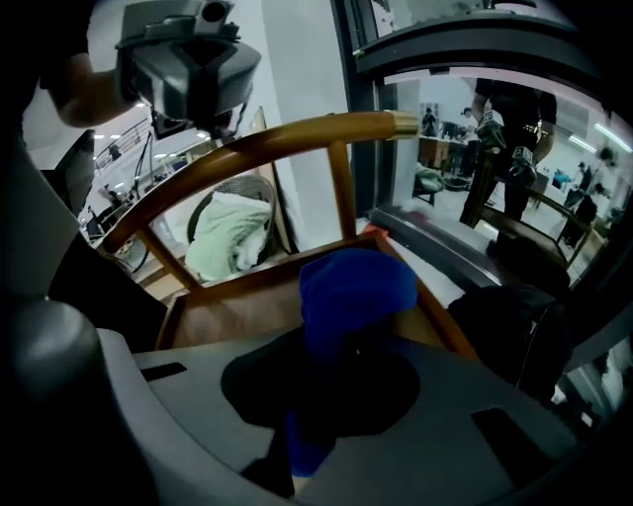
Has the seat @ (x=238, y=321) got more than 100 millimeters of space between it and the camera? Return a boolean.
True
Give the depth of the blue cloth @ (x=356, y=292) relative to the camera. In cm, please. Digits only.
9.7
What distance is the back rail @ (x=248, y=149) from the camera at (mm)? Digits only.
96
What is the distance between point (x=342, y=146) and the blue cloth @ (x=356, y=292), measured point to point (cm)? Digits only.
11.9
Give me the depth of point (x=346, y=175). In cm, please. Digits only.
13.4
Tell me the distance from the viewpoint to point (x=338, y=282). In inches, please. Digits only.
4.0
